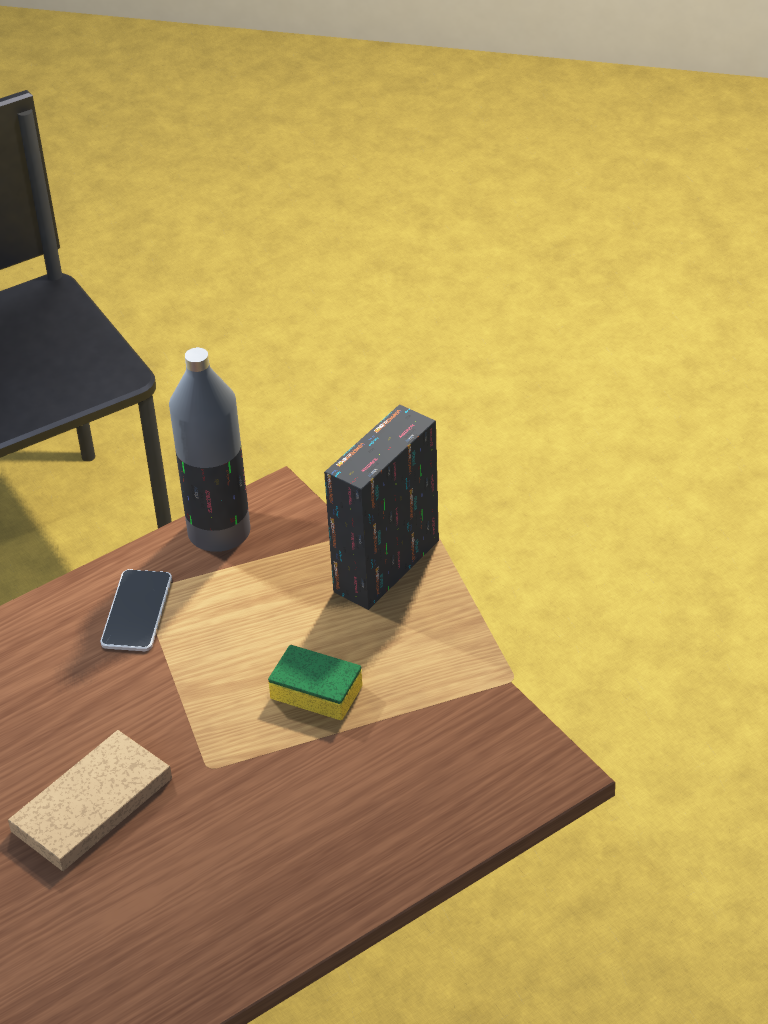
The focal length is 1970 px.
I need the actual distance from the box located at (90, 800) to the phone located at (136, 610), not the on-screen one. Use meters. Leave out the unit.
0.33
What distance separates the bottle located at (209, 457) from the camera (meters)? Leave out the unit.
2.60
Say how much deeper pixel (618, 630) sits than pixel (567, 940). Use meters. Leave out the unit.
0.49
Estimate the distance from the camera to the phone located at (136, 610). Use meters. Leave out the unit.
2.63
what is distance of the box located at (90, 800) to the camera
Use meters. Leave out the unit.
2.37
